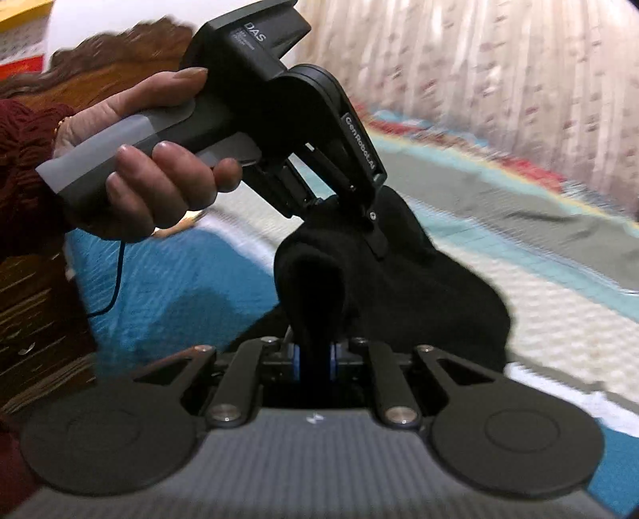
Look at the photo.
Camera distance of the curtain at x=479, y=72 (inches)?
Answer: ~38.1 inches
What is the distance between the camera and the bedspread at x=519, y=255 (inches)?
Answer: ~18.5 inches
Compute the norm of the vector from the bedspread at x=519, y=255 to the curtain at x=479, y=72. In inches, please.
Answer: ~39.2 inches
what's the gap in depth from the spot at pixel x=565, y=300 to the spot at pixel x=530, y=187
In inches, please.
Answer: ~10.1 inches
